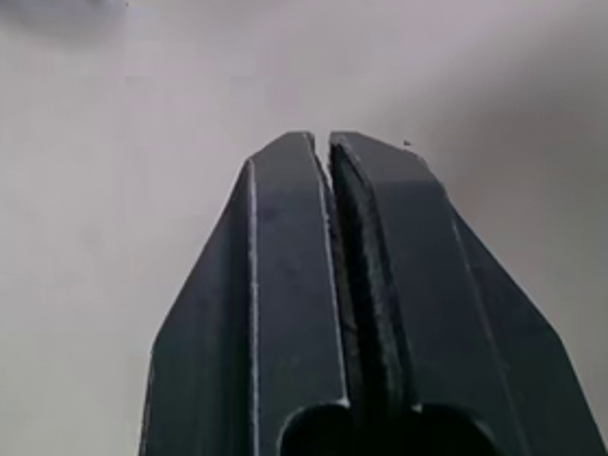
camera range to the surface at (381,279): 7.1 centimetres
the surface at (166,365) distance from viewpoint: 6.7 centimetres
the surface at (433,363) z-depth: 6.5 centimetres
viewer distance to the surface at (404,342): 6.6 centimetres
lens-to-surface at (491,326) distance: 6.9 centimetres
